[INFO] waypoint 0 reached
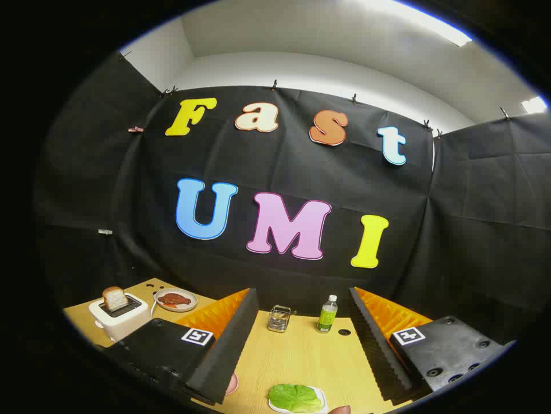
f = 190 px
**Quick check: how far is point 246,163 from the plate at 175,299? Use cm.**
79.4

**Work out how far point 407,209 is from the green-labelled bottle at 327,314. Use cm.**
70.9

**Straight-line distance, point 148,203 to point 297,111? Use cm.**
99.2

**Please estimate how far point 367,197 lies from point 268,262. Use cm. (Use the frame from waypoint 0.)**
58.6

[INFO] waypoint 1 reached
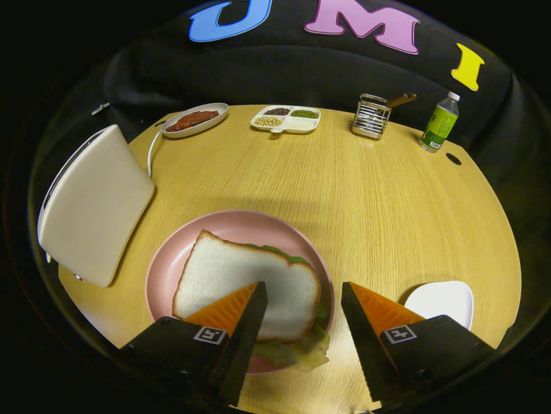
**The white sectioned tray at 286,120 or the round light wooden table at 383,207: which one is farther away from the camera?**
white sectioned tray

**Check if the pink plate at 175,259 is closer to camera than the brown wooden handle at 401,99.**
yep

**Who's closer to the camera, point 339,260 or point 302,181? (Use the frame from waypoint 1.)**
point 339,260

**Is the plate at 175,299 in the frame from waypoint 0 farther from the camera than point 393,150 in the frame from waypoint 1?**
yep

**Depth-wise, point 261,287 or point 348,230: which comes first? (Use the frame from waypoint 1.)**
point 261,287

